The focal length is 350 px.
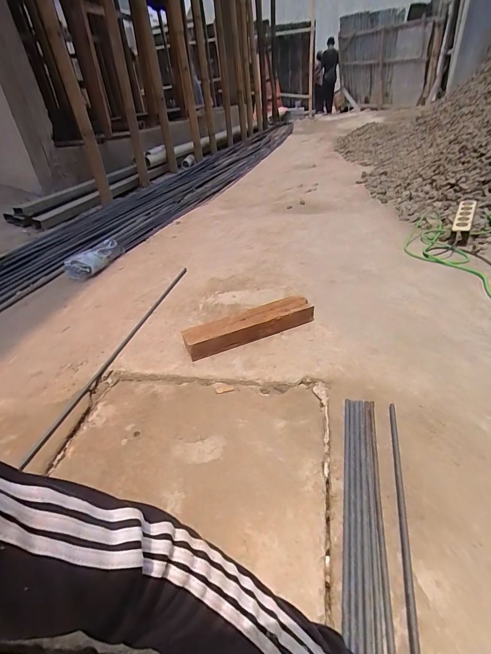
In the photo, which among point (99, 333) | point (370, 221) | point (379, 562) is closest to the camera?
point (379, 562)

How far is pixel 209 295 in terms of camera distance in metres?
1.13

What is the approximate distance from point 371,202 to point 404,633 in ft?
6.14

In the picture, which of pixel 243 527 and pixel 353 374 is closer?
pixel 243 527

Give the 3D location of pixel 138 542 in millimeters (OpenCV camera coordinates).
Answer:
(-70, 141, 228)

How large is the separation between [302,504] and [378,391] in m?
0.29

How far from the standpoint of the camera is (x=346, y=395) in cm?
72.1

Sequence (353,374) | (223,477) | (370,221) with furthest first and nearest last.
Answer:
(370,221) > (353,374) > (223,477)

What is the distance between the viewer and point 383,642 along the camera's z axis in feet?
1.33

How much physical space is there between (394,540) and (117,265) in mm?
1317

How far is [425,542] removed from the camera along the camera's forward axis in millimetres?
486

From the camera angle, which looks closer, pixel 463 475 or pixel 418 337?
pixel 463 475

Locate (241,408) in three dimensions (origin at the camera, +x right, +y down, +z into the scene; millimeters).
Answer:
(-9, 172, 730)

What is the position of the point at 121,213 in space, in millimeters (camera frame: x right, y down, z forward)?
(-764, -703, 2148)

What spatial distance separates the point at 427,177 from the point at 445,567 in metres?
1.97

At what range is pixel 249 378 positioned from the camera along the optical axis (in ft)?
2.62

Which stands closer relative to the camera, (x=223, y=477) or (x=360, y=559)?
(x=360, y=559)

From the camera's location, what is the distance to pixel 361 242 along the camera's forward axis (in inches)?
55.27

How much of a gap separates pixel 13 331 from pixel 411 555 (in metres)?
1.20

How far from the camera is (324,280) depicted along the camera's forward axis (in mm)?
1138

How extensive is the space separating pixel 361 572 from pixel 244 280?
35.94 inches

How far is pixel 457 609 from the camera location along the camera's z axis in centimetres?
42.4

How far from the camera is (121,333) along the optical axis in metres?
1.01
